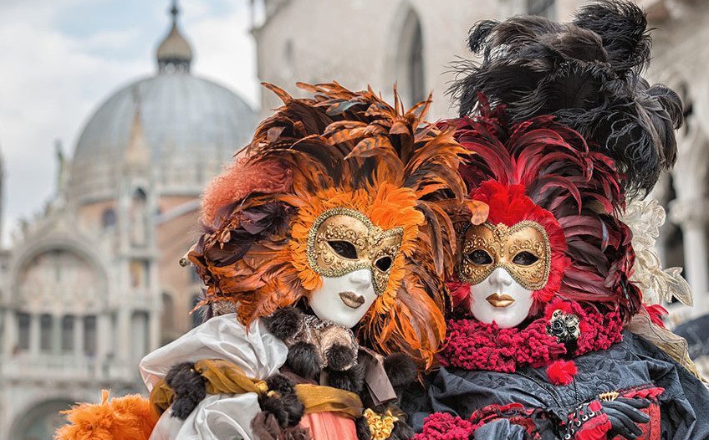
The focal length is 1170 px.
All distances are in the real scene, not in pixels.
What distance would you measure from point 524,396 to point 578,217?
55 centimetres

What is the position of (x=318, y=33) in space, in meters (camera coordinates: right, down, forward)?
(-0.60, -3.07, 19.23)

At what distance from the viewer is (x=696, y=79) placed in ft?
32.6

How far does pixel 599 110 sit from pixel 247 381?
1.27 metres

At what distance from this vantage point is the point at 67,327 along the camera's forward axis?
87.1ft

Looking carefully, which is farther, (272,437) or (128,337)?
(128,337)

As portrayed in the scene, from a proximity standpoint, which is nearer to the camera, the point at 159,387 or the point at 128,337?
the point at 159,387

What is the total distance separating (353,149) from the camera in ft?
9.30

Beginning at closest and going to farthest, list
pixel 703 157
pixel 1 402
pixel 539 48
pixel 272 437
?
pixel 272 437, pixel 539 48, pixel 703 157, pixel 1 402

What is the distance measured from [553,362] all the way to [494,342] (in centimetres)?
16

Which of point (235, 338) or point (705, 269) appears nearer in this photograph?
point (235, 338)

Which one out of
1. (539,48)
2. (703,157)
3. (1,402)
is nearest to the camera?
(539,48)

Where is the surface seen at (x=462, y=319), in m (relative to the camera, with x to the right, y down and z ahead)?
(0.29, 0.26, 3.11)

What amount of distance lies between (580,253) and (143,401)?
123 cm

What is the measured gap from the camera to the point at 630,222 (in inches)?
135

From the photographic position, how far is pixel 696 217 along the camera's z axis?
10321 mm

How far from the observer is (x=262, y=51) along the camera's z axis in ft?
71.9

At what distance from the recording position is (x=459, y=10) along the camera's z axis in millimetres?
14146

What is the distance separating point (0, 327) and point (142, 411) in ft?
79.4

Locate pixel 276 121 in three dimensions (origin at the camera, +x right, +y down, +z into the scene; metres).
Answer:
(-0.19, -0.24, 2.89)

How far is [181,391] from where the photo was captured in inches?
104

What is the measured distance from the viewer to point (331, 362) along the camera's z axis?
2.81 meters

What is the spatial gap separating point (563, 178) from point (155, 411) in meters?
1.23
